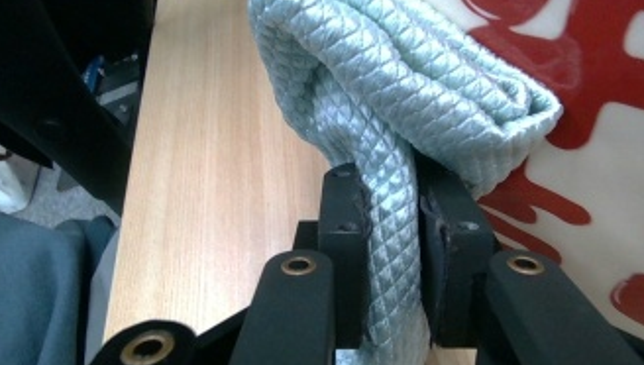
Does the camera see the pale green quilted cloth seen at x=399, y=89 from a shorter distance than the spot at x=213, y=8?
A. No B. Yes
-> B
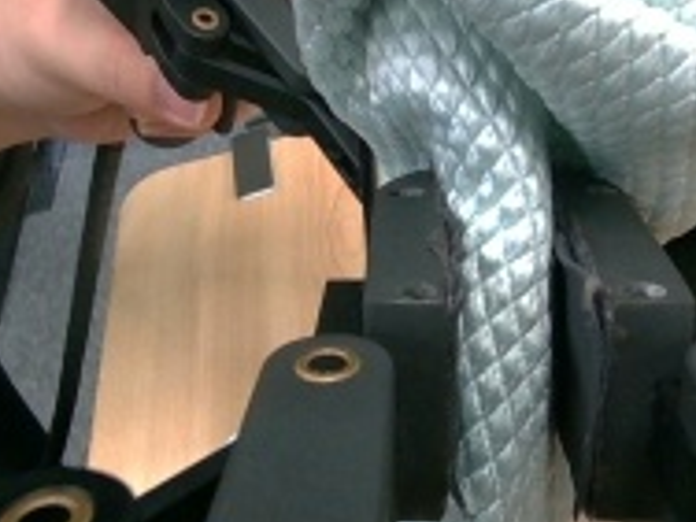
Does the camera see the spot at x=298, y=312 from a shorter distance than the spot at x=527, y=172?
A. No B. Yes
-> A
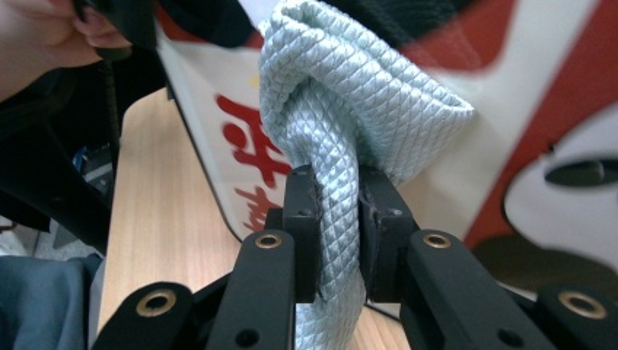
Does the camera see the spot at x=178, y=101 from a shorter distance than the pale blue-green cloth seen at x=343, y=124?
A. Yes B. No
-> B
